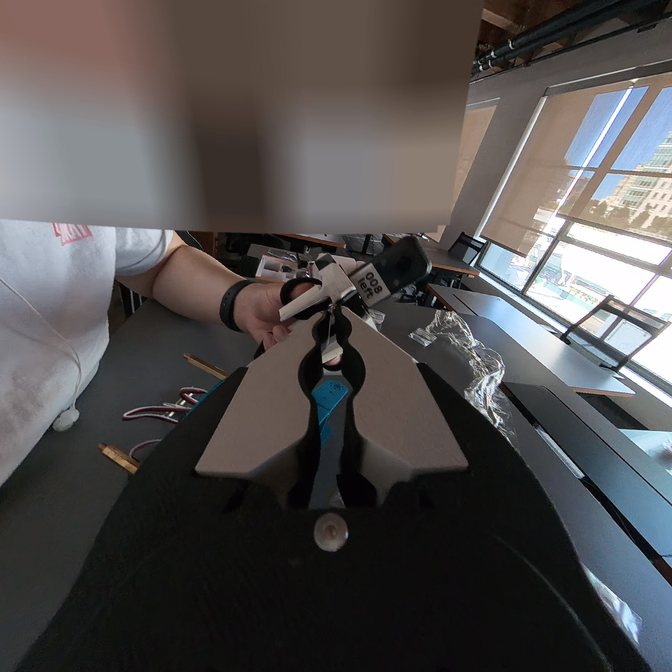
please estimate depth for the dark table at column 174, row 338
Round it. -> Depth: 38 cm.
Depth comparison between pixel column 197, row 617 and pixel column 273, row 459: which is farther? -> Pixel column 273, row 459 sits farther back.
Q: distance between the dark table at column 174, row 338 and pixel column 522, row 59? Round it. -> 601 cm or so.
